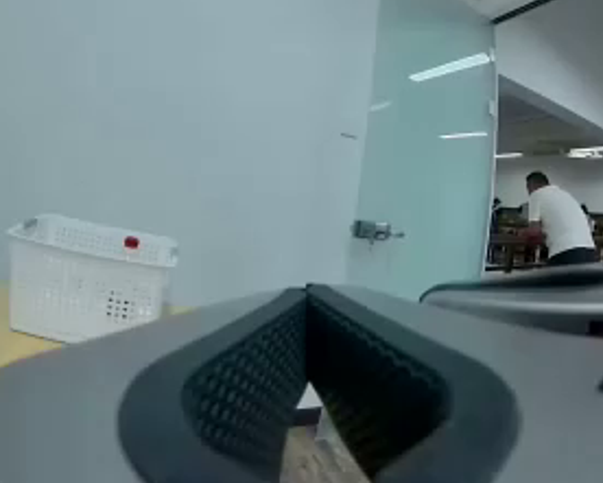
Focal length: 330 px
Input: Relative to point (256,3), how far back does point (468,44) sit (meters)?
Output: 0.382
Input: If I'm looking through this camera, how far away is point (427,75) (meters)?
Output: 1.487
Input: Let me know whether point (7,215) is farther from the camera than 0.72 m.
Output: Yes.
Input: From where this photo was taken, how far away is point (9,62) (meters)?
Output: 0.888
